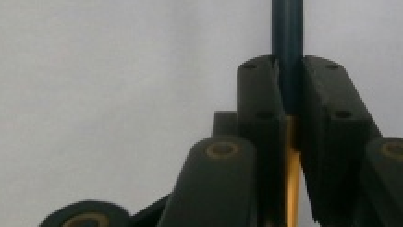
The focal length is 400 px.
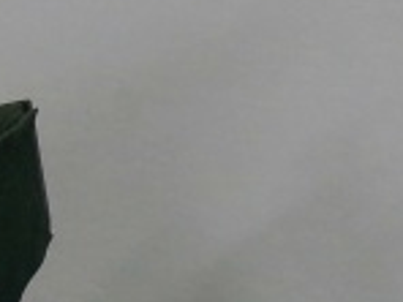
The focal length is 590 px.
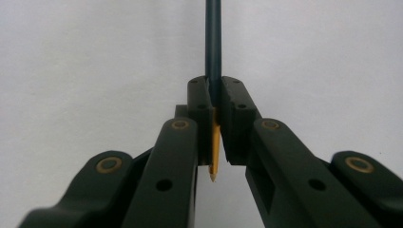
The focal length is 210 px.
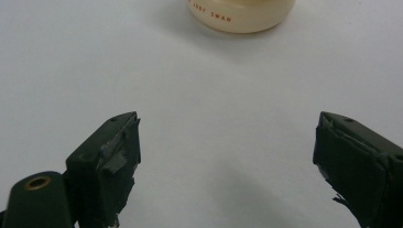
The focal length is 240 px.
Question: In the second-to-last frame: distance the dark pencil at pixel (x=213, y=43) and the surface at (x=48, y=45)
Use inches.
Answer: 3.9 inches

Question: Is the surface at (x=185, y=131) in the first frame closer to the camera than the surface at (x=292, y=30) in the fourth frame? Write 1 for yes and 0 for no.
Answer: 1

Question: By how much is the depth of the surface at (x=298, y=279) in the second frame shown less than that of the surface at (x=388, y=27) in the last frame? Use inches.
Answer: 2.7 inches

